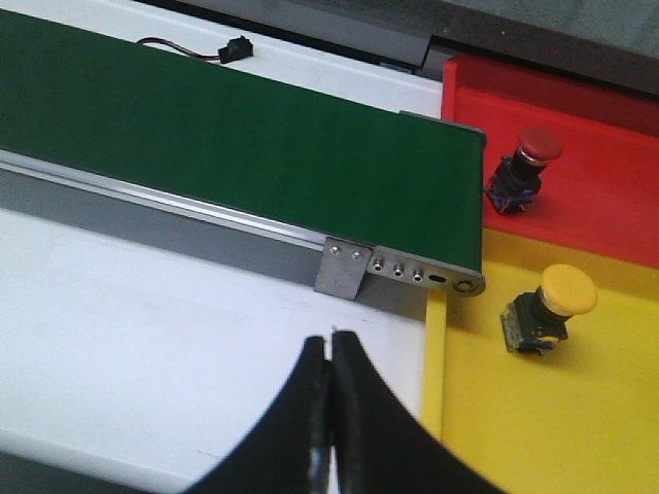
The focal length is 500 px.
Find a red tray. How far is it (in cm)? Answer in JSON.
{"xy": [595, 205], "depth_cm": 50.0}
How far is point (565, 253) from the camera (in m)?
0.422
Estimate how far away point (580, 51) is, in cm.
51.9
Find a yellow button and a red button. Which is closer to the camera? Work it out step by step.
Yellow button: pixel (568, 288), depth ≈ 33.8 cm
Red button: pixel (539, 143), depth ≈ 42.5 cm
Compare the depths: 33.8 < 42.5
Answer: yellow button
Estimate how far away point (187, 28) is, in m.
0.586
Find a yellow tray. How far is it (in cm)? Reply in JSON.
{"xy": [563, 421], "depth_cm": 36.0}
